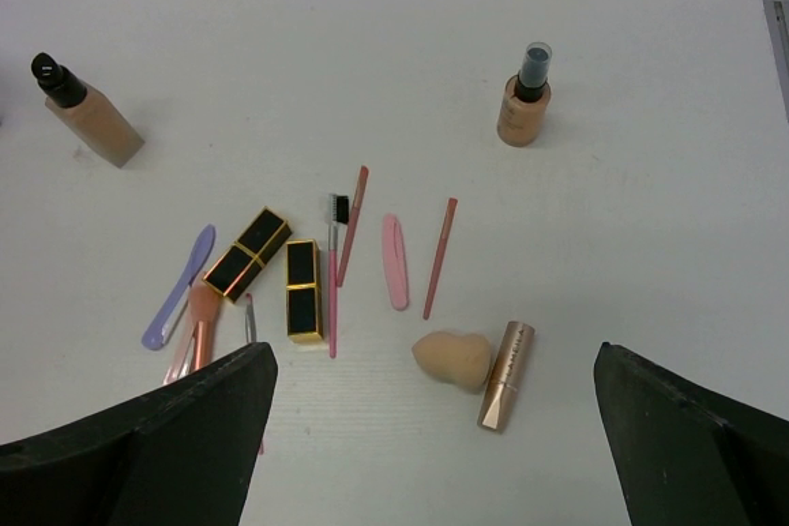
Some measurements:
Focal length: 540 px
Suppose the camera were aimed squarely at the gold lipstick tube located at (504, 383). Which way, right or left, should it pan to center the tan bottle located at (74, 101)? Left
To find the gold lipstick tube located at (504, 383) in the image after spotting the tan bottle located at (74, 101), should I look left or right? Right
